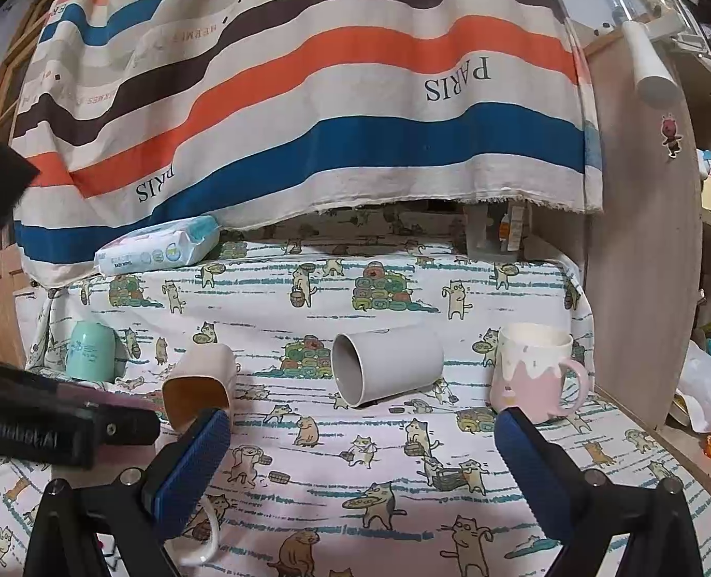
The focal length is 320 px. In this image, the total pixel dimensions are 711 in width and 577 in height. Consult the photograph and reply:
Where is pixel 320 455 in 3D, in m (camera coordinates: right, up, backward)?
(-0.031, -0.143, -0.247)

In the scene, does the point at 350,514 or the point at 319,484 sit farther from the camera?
the point at 319,484

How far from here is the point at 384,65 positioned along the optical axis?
33.5 centimetres

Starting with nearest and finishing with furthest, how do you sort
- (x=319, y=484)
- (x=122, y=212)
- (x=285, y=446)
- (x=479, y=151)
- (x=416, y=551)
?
(x=416, y=551) → (x=319, y=484) → (x=285, y=446) → (x=479, y=151) → (x=122, y=212)

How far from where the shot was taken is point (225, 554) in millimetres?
135

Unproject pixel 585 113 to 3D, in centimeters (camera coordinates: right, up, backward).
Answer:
(30.4, 24.7, -29.7)

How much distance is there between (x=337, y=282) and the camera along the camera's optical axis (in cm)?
40.4

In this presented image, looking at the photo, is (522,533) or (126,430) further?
(522,533)

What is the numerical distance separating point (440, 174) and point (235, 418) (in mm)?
389

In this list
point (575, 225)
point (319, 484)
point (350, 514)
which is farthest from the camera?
point (575, 225)

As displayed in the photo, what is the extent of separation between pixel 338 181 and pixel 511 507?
36.2cm

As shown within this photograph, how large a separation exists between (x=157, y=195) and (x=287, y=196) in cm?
27.2

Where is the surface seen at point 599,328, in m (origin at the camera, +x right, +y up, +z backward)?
(0.339, -0.048, -0.346)

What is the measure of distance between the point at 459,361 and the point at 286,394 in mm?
230

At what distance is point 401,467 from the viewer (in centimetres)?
23.0

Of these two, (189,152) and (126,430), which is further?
(189,152)

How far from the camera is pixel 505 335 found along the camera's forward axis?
0.292m

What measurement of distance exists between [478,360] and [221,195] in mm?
449

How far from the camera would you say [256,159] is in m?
0.416

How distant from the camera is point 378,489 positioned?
0.205 m

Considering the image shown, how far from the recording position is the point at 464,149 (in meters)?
0.360

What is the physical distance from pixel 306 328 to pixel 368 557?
0.300 meters

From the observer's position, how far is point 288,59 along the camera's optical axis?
35.9 cm
